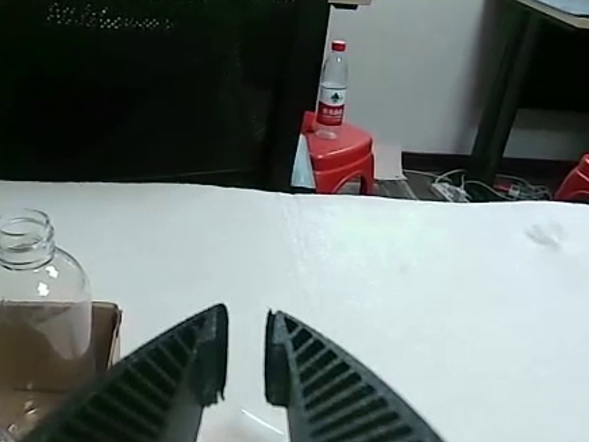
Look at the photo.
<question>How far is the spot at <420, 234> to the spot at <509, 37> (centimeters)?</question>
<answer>192.9 centimeters</answer>
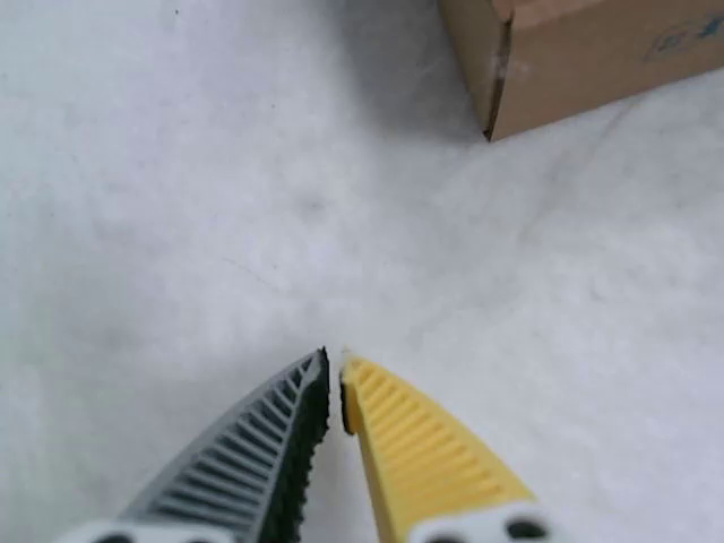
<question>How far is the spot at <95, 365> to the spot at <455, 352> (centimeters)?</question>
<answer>11.8 centimeters</answer>
